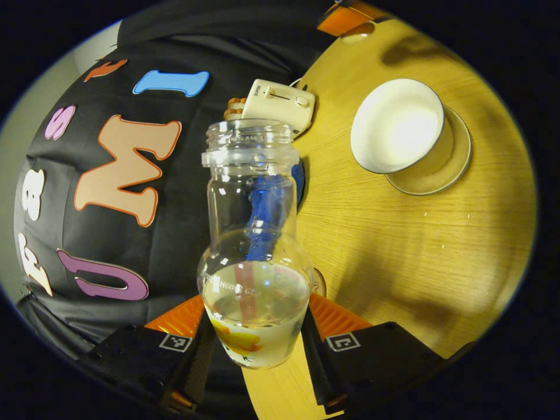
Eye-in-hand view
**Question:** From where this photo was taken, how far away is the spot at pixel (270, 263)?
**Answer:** 8.2 cm.

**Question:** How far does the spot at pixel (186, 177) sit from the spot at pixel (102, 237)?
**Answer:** 36.5 cm.

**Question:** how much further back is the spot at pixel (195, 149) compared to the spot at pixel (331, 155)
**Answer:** 19.1 cm.

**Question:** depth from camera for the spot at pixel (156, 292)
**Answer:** 45.7 cm.

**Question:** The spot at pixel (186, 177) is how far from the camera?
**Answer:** 47.9 cm.

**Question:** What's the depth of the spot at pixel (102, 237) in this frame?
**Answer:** 37.9 cm.

